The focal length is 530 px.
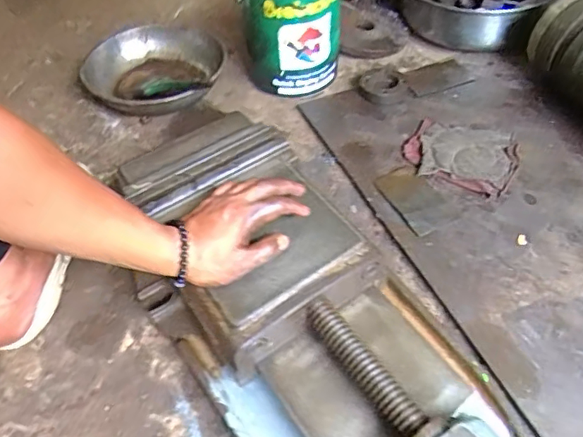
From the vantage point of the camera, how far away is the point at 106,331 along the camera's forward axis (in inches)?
26.36

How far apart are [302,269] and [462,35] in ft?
2.251

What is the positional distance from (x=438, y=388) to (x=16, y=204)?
39.0 cm

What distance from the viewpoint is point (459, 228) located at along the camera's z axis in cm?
71.3

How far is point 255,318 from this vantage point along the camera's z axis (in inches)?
20.01

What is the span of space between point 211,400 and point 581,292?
1.490 feet

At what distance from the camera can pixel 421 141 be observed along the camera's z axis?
0.825m

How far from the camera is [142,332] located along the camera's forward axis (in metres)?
0.665

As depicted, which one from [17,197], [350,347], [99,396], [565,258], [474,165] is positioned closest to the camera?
[17,197]

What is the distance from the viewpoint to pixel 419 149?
2.679 ft

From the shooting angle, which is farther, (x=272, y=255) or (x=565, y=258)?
(x=565, y=258)

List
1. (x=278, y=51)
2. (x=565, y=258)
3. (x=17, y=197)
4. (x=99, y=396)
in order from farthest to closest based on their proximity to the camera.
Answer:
1. (x=278, y=51)
2. (x=565, y=258)
3. (x=99, y=396)
4. (x=17, y=197)

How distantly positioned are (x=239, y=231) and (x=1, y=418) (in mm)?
350

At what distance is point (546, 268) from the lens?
0.669m

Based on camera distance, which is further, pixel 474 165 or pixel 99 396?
pixel 474 165

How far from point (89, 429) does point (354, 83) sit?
0.688 meters

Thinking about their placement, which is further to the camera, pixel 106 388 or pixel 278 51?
pixel 278 51

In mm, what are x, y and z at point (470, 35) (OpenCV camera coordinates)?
(342, -349, 985)

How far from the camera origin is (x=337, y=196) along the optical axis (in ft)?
2.588

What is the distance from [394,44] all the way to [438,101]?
0.194m

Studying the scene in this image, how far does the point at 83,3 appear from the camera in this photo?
1.464 m

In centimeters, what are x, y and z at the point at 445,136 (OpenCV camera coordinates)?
(24.5, -13.0, 82.9)

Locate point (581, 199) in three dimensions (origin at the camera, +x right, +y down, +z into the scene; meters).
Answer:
(0.411, -0.028, 0.745)
